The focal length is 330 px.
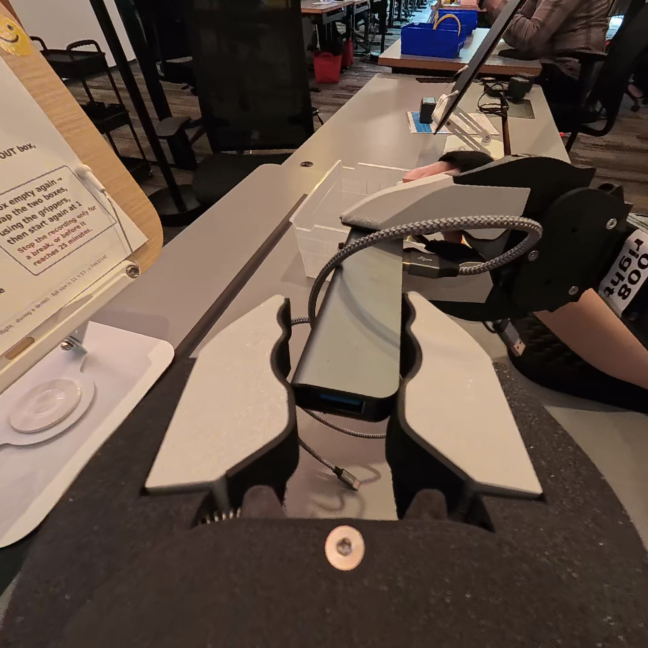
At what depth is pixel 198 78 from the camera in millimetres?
1355

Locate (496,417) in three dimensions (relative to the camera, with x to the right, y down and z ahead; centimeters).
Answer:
(4.1, 2.2, 7.3)

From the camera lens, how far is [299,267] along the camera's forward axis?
53.1 centimetres

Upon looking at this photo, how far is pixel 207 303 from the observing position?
0.480 meters

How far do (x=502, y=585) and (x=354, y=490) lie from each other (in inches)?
11.23

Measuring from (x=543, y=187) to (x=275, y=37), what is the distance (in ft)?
5.226

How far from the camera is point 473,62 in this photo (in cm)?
77.1

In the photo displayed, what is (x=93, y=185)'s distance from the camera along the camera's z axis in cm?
29.8

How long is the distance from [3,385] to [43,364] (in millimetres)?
206

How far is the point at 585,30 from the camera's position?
4.623 feet

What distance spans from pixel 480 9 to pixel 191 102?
9.724 feet

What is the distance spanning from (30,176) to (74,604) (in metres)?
0.319

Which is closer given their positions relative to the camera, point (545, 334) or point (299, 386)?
point (299, 386)

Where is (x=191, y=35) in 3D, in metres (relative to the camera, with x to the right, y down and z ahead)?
(-0.501, -1.112, 1.283)

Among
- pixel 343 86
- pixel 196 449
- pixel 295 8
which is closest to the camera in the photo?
pixel 196 449

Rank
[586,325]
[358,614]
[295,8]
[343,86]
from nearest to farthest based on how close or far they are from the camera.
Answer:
[358,614], [586,325], [295,8], [343,86]

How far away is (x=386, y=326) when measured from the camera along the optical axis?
0.350ft

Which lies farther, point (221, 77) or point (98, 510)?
point (221, 77)

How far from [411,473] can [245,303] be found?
0.430 m

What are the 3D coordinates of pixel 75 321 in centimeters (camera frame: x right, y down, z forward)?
(-19.0, -0.2, 27.0)

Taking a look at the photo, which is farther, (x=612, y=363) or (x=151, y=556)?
(x=612, y=363)

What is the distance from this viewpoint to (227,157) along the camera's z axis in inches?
57.96

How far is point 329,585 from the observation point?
0.046 meters
